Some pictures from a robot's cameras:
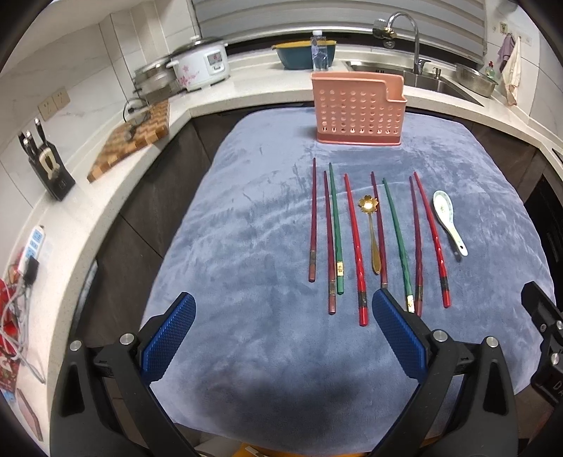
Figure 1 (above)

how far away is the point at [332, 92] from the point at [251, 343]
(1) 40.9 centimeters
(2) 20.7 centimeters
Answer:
1
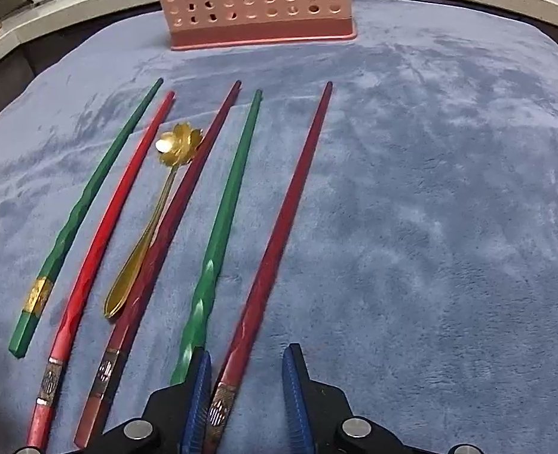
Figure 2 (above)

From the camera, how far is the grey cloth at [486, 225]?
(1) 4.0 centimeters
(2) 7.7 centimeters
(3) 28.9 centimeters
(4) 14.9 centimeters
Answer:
4
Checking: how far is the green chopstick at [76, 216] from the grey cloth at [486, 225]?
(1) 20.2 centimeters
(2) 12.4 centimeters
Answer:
1
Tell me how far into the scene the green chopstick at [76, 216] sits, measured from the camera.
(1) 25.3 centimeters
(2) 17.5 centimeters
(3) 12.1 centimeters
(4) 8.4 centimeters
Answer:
2
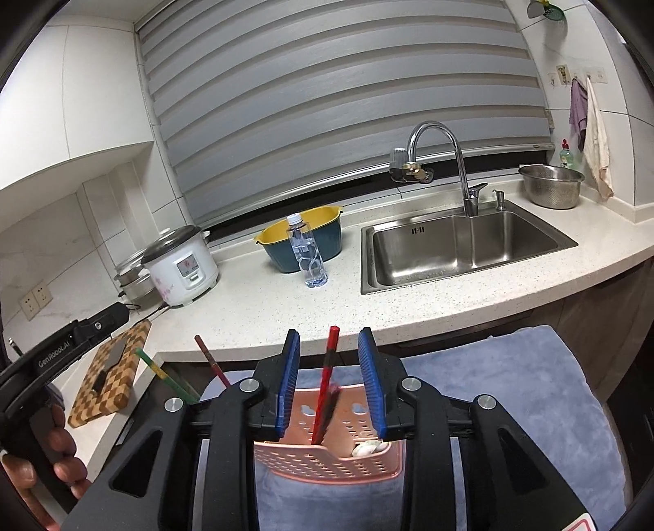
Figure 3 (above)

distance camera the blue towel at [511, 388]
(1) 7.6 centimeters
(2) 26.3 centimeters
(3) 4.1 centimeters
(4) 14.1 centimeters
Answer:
2
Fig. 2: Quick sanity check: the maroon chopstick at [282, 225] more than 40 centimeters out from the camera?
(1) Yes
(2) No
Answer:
2
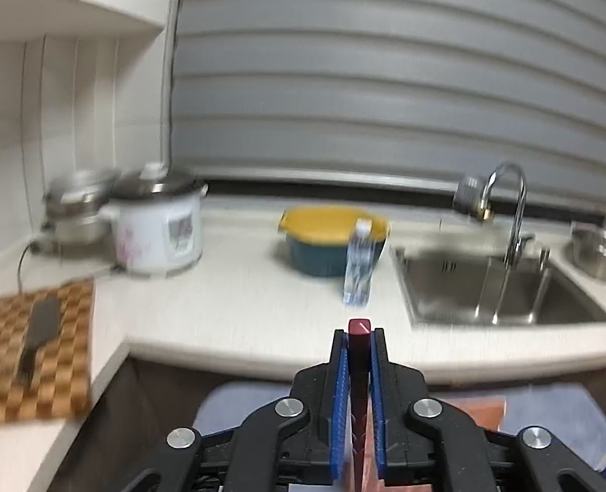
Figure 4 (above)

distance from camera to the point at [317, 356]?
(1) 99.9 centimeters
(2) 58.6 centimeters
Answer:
2
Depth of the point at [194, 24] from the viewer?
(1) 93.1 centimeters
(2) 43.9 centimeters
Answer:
1
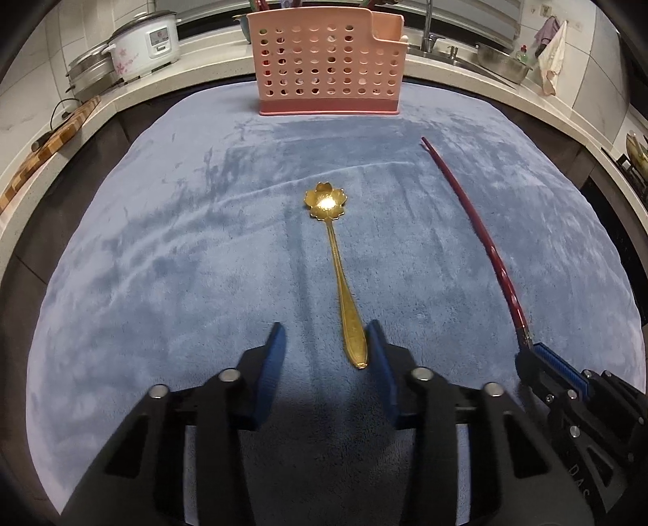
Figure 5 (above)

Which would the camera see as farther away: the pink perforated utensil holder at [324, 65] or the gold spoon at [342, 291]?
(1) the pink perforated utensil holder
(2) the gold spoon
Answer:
1
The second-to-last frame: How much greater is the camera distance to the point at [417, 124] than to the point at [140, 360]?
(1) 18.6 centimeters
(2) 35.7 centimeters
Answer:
2
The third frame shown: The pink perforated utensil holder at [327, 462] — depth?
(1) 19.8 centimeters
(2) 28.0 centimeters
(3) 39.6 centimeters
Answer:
1
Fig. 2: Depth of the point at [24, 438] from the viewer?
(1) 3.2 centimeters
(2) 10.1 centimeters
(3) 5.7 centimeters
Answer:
2
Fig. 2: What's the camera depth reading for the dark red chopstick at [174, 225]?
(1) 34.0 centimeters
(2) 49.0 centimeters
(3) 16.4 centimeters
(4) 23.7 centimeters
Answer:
3
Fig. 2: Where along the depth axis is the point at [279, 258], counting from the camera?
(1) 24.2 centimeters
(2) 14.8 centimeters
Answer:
2
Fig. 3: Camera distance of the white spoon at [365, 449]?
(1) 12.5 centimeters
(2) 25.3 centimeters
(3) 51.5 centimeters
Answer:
2
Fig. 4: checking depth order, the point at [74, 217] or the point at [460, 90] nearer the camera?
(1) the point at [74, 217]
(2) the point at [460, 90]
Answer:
1
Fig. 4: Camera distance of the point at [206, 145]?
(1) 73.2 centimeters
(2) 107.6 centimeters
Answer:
2
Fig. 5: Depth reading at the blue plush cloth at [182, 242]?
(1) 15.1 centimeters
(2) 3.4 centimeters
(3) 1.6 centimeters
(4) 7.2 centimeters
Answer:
1
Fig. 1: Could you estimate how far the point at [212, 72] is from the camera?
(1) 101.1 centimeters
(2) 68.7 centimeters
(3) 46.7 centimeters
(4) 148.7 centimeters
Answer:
2
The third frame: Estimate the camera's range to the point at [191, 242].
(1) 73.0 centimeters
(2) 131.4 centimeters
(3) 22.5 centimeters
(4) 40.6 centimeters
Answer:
1
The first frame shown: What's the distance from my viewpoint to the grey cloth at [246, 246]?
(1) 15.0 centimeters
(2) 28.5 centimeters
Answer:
2
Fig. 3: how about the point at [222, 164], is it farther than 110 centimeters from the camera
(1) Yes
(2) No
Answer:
2
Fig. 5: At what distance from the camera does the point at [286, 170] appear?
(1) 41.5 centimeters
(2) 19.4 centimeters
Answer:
2
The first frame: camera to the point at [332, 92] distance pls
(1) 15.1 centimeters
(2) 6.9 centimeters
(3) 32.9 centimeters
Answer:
3
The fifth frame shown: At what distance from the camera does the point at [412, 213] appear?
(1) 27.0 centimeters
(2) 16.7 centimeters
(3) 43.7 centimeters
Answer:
2
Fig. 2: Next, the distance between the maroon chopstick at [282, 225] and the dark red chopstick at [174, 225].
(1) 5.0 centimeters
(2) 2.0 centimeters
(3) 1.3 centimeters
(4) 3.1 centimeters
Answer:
1
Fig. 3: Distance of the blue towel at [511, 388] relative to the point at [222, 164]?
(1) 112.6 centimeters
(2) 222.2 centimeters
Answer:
1
